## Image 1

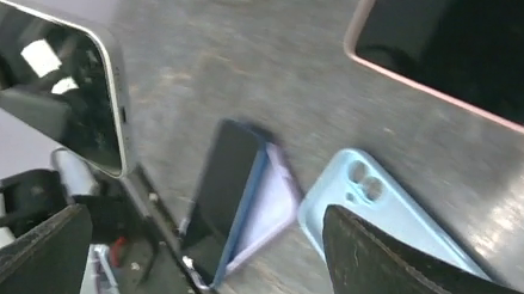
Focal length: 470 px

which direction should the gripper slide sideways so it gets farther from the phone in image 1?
left

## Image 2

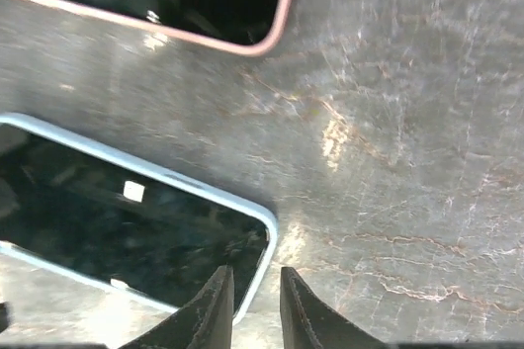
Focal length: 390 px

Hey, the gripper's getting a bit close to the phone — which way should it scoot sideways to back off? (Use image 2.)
right

